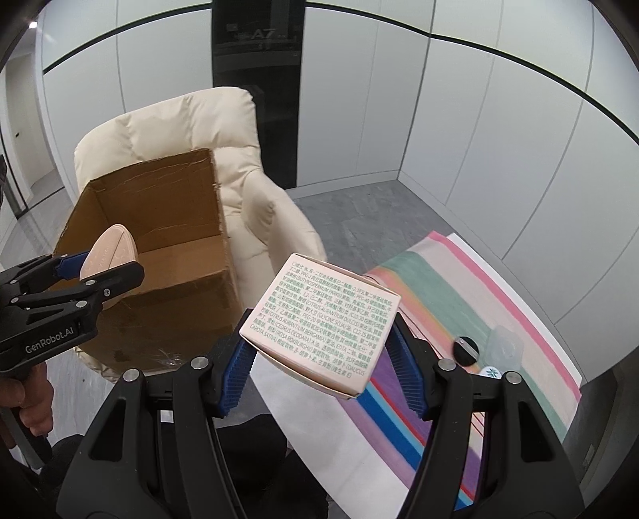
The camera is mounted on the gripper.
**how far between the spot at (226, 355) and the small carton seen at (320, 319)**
Roughly 0.037 m.

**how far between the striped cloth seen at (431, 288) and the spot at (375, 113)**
Roughly 1.102 m.

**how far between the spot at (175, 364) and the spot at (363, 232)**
Roughly 1.039 m.

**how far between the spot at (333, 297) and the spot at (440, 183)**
Roughly 1.448 m.

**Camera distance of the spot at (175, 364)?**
0.320 m or so.

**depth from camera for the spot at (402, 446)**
Depth: 0.242 m.

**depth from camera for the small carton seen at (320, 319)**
I'd say 0.087 m.

